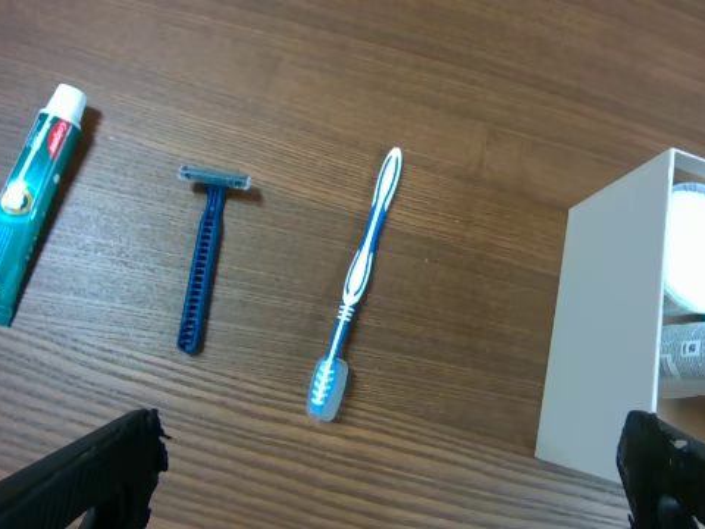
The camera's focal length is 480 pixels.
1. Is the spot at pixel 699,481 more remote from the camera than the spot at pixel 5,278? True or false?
false
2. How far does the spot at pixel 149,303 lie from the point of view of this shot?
30 cm
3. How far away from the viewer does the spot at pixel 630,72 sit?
39 cm
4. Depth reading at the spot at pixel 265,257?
31 cm
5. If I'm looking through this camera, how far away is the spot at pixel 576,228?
33 cm
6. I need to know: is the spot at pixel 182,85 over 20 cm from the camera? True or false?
true
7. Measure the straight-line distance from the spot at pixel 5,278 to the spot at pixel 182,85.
16 cm
